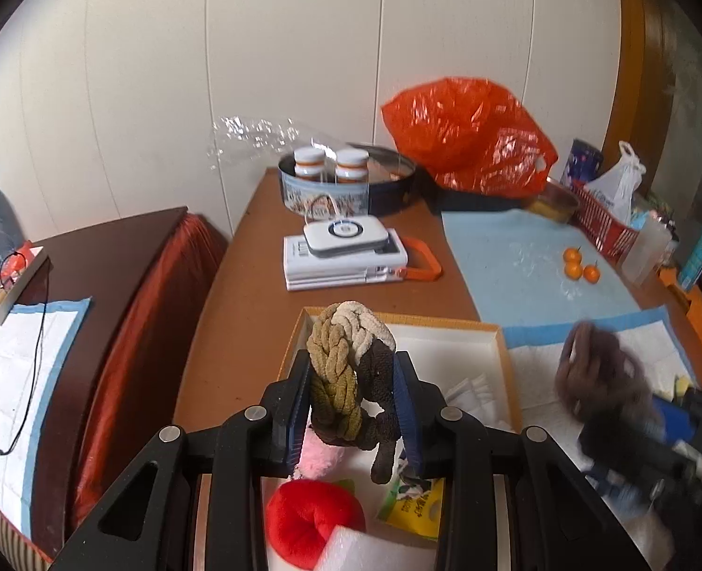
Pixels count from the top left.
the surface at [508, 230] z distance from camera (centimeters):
46.5
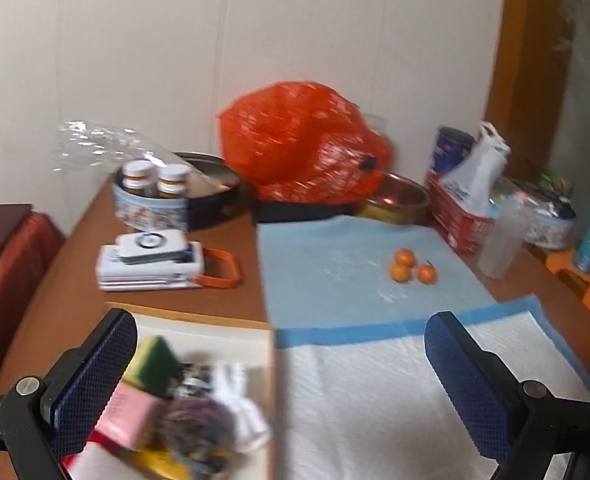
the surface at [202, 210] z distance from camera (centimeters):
58.9
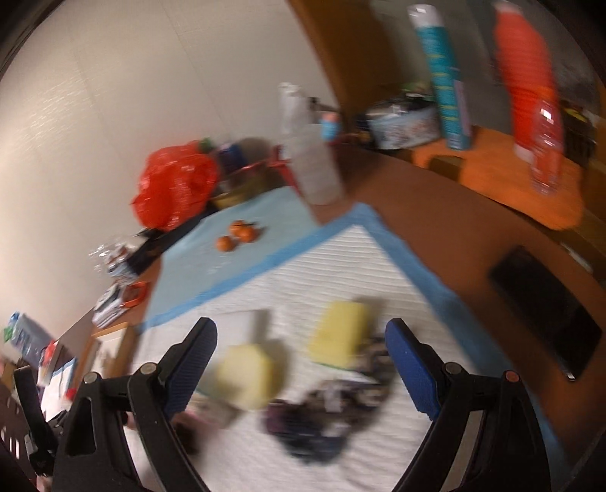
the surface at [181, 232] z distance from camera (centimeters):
55.2
